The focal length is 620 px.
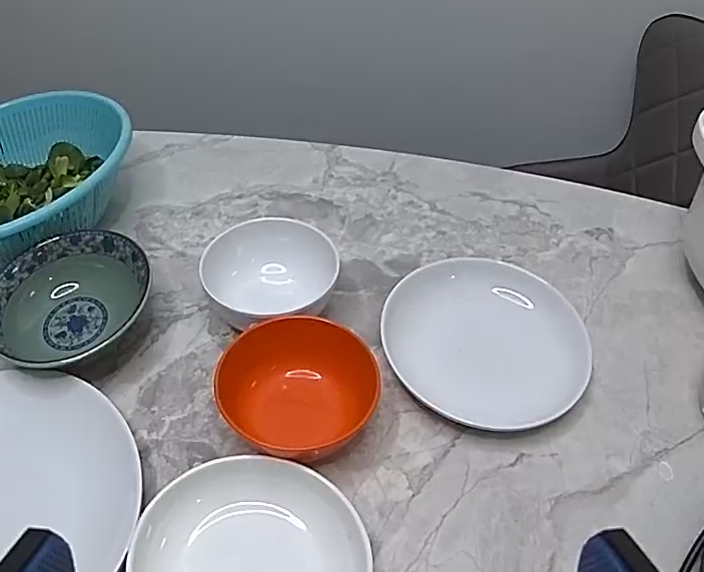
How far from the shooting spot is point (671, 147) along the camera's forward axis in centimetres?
89.2

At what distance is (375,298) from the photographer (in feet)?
1.717

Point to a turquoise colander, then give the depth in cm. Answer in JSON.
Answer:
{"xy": [12, 196], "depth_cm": 56.1}

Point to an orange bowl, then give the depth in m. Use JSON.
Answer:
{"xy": [297, 387], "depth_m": 0.441}

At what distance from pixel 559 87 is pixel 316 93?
42.9cm

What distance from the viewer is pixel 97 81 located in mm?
1098

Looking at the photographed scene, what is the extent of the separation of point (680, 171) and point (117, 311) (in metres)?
0.847

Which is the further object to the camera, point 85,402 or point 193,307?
point 193,307

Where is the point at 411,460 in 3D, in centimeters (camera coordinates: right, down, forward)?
(4.2, 12.2, 41.7)

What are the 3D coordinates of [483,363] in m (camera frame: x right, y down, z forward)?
(0.105, 0.060, 0.478)

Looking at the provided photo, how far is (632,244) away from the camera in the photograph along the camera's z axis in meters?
0.594

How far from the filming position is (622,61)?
93.2 cm

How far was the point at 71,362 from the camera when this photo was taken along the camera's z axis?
400mm

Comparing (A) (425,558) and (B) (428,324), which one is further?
(B) (428,324)

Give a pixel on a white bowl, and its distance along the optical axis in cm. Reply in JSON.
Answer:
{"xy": [269, 271], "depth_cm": 51.6}

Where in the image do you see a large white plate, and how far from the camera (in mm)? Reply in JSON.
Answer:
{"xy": [7, 492], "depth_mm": 375}

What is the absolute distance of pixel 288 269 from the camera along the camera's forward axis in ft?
1.693

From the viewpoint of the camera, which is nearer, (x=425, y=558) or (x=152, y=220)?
(x=425, y=558)

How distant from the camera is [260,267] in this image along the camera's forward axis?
1.690 ft

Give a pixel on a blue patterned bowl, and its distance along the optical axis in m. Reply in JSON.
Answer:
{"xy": [67, 312], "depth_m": 0.486}

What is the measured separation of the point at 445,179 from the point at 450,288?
164mm

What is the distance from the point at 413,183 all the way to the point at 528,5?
49.1cm
